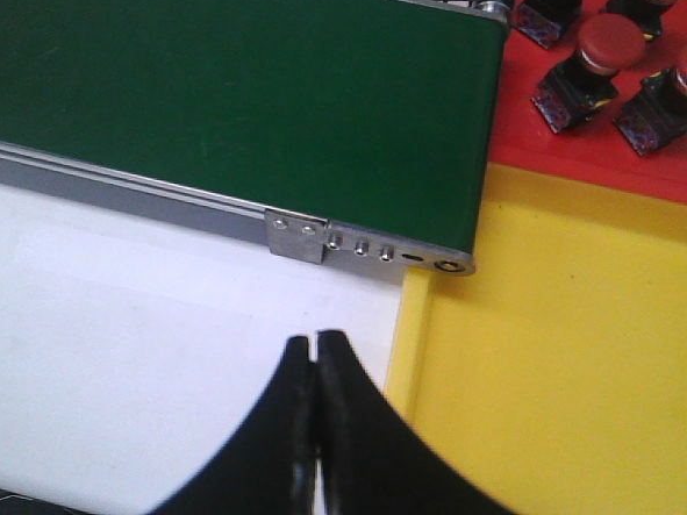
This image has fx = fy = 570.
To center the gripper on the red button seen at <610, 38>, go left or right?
Right

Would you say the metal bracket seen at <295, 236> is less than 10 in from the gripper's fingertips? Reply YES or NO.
YES

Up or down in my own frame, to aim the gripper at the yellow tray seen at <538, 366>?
Down

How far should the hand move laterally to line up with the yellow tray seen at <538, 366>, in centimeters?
12.9 cm to the right

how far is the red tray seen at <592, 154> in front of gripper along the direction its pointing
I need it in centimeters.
28.6 cm

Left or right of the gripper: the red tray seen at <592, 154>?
Right

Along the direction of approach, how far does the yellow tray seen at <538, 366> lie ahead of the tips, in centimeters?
19.0 cm

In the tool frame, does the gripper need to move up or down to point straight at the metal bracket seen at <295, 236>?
Down

